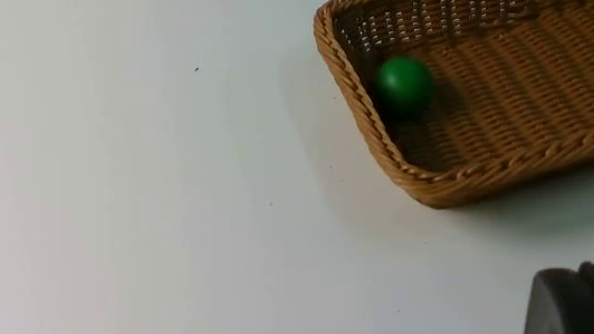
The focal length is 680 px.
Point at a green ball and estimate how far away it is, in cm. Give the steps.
Pixel: (404, 80)
Edge pixels: (404, 56), (404, 116)
Span in the image = 116 - 56 = 60 px
True span ≈ 4.5 cm
Depth = focal length × true span / span in the image = 680 × 4.5 / 60 = 51.0 cm
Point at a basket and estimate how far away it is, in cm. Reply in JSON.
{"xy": [544, 38], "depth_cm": 56.6}
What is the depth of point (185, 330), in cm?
42.1
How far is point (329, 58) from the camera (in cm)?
48.8
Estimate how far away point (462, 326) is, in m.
0.415
